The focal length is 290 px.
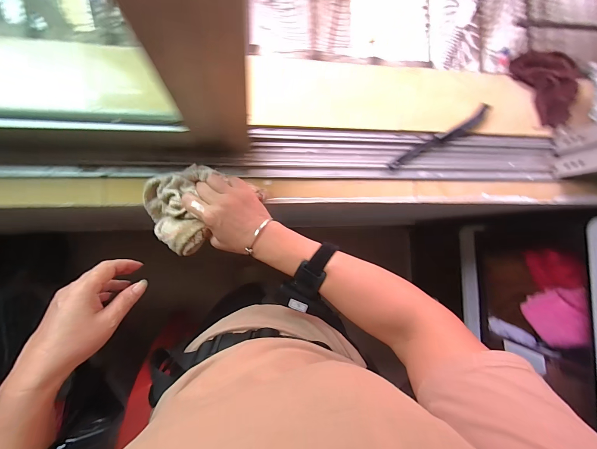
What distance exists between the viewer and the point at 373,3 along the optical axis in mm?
534

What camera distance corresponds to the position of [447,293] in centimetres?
109.9

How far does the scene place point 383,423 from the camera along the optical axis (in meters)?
0.173

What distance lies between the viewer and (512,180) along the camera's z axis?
550mm

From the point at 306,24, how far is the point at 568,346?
108.6 centimetres

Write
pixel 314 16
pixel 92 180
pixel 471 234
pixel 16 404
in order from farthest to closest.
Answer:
1. pixel 471 234
2. pixel 314 16
3. pixel 92 180
4. pixel 16 404

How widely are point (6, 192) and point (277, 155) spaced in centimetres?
38.8

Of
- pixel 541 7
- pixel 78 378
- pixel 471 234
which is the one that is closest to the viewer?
pixel 541 7

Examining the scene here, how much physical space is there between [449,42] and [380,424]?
2.112 ft

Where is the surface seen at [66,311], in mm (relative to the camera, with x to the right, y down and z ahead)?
(-233, 87, 287)

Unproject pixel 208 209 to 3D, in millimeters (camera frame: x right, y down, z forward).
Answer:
(-118, -20, 375)

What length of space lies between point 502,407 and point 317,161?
401mm

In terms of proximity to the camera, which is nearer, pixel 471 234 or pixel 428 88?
pixel 428 88

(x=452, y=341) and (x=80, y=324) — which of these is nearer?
(x=452, y=341)

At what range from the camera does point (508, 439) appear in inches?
6.54

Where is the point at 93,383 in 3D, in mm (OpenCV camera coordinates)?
(-614, 477, 856)

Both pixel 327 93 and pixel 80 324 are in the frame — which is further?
pixel 327 93

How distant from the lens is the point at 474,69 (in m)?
0.550

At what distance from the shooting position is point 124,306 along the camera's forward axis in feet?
1.084

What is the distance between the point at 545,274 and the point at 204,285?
114.7cm

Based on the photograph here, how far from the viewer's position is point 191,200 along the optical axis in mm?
383

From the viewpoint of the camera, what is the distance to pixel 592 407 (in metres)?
0.677

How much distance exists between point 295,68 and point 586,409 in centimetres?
101.8
